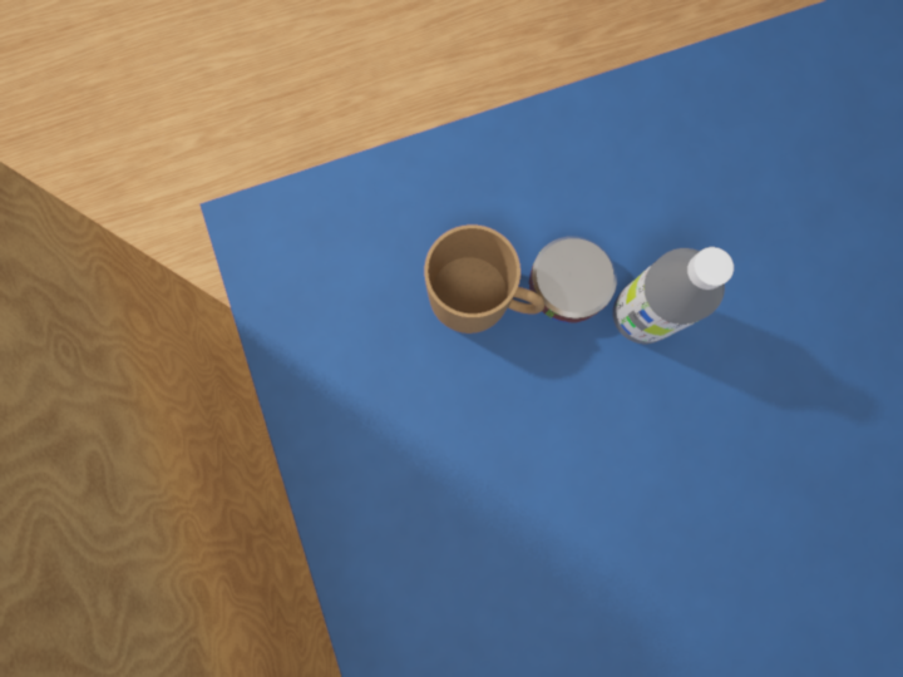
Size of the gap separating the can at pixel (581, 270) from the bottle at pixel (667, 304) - 9 millimetres
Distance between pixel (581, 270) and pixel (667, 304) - 118 millimetres
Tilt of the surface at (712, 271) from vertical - 90°
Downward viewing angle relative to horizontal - 80°
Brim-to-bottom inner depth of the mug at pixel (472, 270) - 84 millimetres
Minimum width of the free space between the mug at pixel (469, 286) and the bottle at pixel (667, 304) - 80 millimetres
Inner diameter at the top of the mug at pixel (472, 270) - 81 millimetres
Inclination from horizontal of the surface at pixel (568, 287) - 0°
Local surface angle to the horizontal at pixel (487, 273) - 0°
